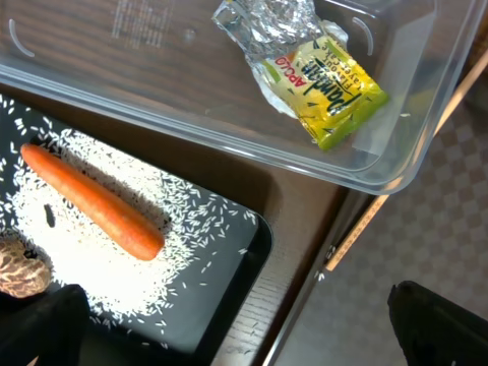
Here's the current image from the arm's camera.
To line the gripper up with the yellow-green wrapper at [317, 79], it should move 55 mm right and 36 mm up.
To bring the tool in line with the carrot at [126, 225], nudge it left.
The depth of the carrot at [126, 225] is 261 mm.
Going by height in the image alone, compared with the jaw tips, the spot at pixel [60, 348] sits lower.
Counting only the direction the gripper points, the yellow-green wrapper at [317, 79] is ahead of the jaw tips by 170 mm.
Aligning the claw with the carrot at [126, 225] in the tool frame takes 90 mm left and 72 mm down.
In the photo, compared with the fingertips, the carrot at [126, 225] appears higher.
